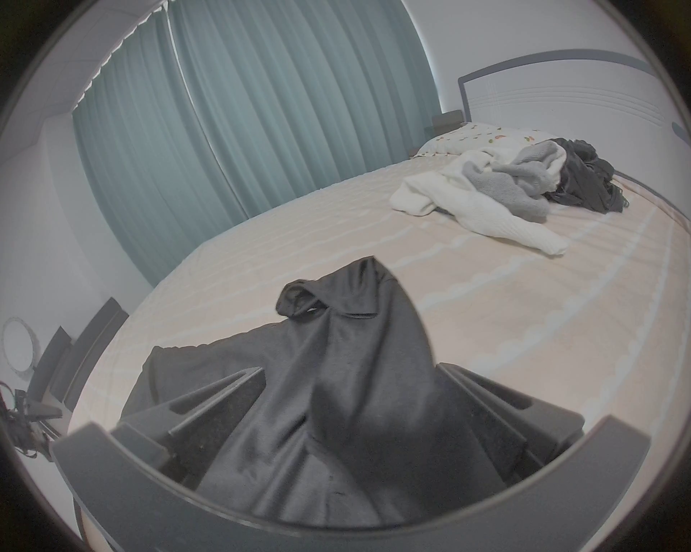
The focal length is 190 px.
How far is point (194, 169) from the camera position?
107.5 cm

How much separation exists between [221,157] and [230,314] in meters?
1.435

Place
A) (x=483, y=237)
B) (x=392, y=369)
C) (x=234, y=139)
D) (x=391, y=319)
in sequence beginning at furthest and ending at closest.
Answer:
1. (x=234, y=139)
2. (x=483, y=237)
3. (x=391, y=319)
4. (x=392, y=369)

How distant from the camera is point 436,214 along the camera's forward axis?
1.011 feet

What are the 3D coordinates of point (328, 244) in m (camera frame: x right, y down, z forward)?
(-0.032, -0.059, 0.350)

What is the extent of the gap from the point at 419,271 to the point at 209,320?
344 millimetres

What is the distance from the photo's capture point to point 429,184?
0.292 metres

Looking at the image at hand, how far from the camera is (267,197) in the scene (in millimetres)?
1307

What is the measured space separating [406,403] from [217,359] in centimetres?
21.5

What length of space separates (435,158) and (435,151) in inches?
3.94

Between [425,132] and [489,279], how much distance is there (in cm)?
160.5

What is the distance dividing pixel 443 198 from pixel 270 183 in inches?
52.96

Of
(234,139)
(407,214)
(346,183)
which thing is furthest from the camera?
(234,139)

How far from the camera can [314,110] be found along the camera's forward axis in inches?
39.30

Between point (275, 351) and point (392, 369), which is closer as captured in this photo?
point (392, 369)

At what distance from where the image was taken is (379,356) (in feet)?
0.465

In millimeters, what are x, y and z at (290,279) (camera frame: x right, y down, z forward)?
(-88, 6, 295)

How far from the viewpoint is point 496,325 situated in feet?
0.415

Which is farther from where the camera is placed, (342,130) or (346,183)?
(342,130)

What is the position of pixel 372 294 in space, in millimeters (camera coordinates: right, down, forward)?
(26, 17, 176)

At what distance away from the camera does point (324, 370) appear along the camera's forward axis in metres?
0.149

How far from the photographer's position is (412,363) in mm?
125
